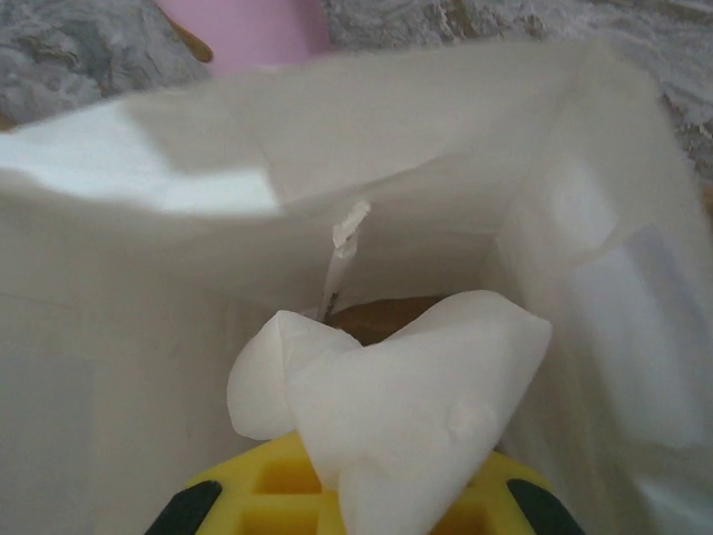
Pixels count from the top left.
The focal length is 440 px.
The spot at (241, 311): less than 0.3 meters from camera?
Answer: yes
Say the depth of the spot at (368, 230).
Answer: approx. 0.127 meters
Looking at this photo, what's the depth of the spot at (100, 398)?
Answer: approx. 0.107 meters
